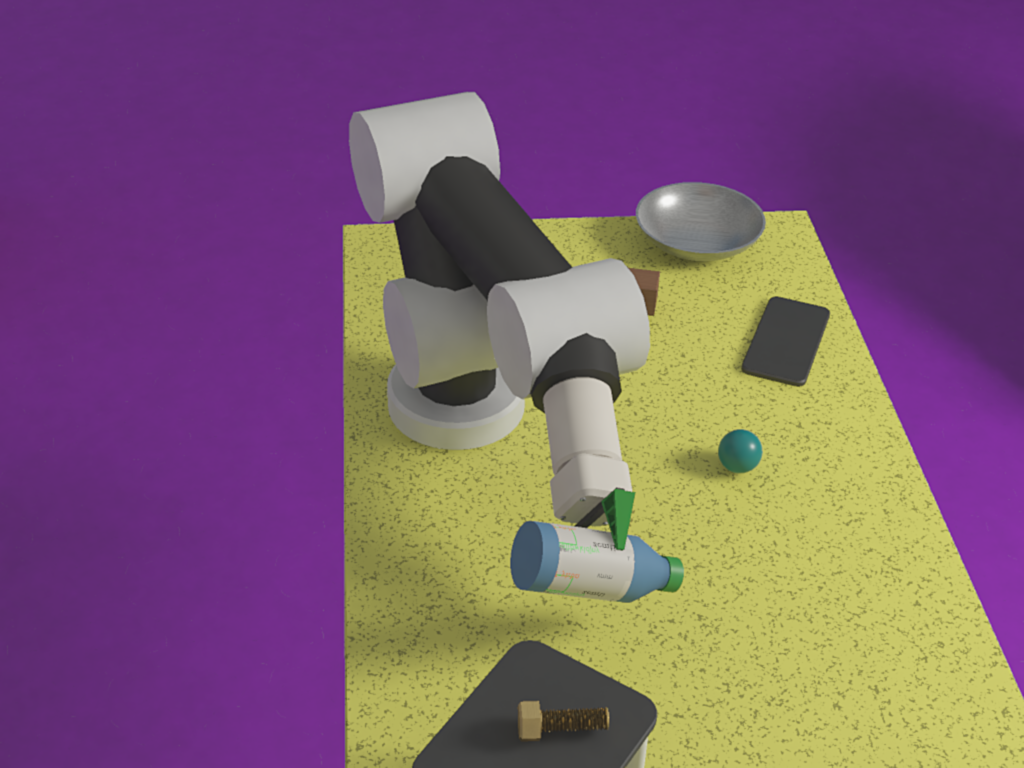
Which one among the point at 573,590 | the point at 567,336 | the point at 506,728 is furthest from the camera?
the point at 567,336

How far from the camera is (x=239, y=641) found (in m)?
2.321

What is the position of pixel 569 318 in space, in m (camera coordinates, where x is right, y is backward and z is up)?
(0.050, -1.288, 0.057)

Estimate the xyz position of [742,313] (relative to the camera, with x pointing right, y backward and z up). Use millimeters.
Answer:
(254, -1642, 78)

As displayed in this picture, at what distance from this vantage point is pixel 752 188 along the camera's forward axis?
3.387 metres

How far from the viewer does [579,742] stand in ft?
3.379

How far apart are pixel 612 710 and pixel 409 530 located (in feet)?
1.219

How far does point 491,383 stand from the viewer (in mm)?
1465

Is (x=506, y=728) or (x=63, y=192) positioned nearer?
(x=506, y=728)

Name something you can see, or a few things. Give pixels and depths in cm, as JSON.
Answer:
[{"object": "bowl", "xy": [700, 221], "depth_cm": 177.6}, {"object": "phone", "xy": [786, 341], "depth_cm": 159.1}]

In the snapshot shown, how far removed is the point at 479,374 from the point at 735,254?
40.3 cm

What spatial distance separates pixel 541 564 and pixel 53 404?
71.43 inches

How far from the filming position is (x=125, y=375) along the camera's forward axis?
9.253 ft

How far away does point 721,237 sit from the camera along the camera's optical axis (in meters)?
1.751

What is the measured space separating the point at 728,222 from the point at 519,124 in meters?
1.889

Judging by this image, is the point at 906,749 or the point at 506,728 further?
the point at 906,749

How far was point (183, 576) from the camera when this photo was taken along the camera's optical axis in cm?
242.5

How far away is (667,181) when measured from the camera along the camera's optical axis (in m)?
3.403
